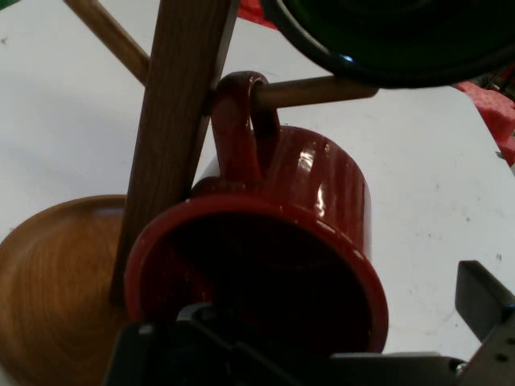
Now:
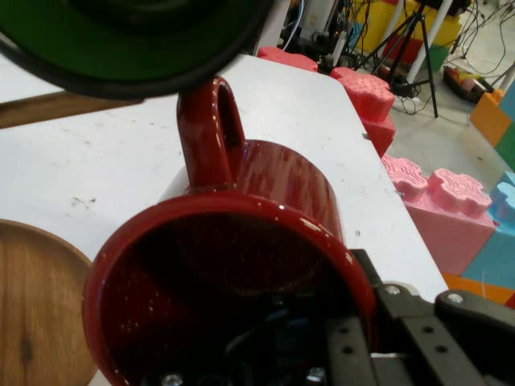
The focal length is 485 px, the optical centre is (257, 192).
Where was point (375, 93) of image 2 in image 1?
[500, 111]
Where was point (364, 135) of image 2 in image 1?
[498, 154]
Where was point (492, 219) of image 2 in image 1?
out of view
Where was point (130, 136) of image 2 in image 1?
hidden
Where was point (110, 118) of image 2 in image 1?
hidden
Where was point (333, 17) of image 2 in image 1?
hidden
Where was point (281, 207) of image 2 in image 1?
moved
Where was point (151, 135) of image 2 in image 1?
hidden
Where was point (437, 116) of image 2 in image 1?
out of view
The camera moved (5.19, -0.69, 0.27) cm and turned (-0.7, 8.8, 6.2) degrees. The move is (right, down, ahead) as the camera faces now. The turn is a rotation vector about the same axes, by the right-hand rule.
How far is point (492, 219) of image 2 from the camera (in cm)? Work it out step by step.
Same point in image 1: out of view, so can't triangulate
Depth ≈ 108.3 cm
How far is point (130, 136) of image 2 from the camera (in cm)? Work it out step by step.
Same point in image 1: hidden, so can't triangulate
Depth ≈ 47.4 cm
